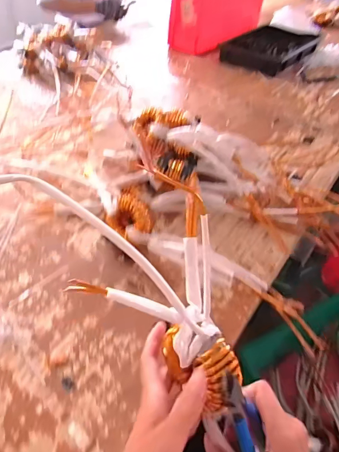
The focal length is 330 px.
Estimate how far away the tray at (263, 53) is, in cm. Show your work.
Edges: (219, 58), (319, 36)
True span ≈ 38.1 cm
Span in the image = sqrt((319 - 219)^2 + (58 - 36)^2) = 102 px
Distance from the camera = focal length * true span / span in the image = 330 * 38.1 / 102 = 123.3 cm
